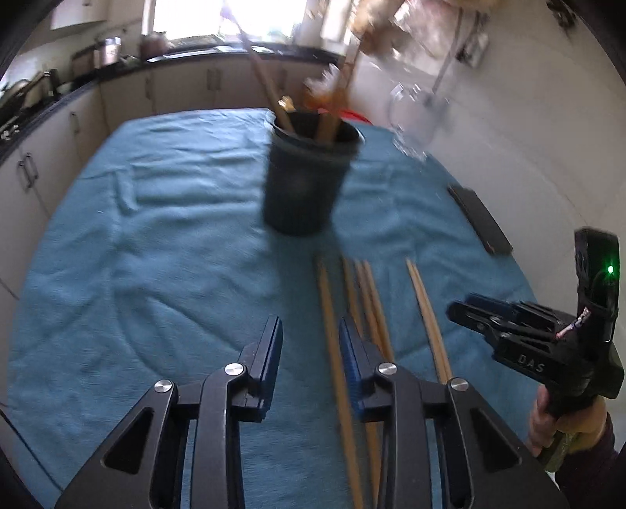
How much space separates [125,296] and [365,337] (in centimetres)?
20.2

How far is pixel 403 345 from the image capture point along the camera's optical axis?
18.4 cm

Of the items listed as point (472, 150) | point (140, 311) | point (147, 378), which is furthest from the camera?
point (472, 150)

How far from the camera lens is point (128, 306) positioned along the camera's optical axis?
15.0 centimetres

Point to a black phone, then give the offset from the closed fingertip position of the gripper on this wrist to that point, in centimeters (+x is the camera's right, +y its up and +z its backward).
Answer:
[479, 223], offset (28.4, 9.7, -20.0)

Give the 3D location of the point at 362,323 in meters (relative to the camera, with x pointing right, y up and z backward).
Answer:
(0.042, -0.051, -0.189)

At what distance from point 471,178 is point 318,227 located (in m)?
0.52

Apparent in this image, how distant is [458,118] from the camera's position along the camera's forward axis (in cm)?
48.3

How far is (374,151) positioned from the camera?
406 mm

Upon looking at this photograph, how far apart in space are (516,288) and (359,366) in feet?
1.15

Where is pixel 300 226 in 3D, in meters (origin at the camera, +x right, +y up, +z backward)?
(-0.010, 0.032, -0.223)

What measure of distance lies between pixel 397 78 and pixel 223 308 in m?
0.96

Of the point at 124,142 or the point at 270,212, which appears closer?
the point at 270,212

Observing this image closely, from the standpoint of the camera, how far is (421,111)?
37.8cm

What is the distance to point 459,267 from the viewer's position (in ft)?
0.86

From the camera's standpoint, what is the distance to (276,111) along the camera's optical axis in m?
0.17

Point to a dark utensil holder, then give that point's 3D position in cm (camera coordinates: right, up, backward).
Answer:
[307,176], at (-0.3, 6.5, -17.9)

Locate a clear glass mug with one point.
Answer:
(415,118)

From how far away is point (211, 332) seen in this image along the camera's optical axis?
159 millimetres

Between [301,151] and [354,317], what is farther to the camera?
[354,317]
